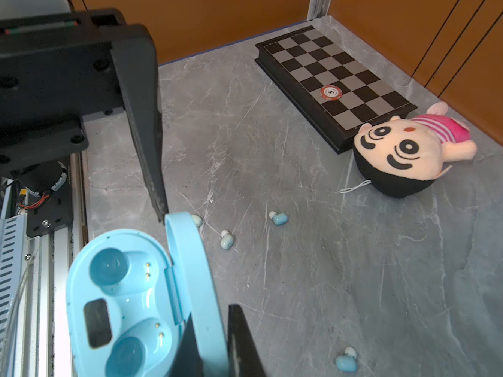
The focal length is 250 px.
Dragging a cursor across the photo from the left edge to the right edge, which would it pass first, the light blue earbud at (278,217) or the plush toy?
the light blue earbud
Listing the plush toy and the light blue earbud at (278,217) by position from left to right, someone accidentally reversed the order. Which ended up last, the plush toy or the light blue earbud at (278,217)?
the light blue earbud
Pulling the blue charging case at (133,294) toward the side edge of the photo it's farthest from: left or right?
right
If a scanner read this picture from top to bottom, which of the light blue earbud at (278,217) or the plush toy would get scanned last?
the light blue earbud
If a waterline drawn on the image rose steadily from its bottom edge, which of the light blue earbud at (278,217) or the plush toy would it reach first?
the light blue earbud
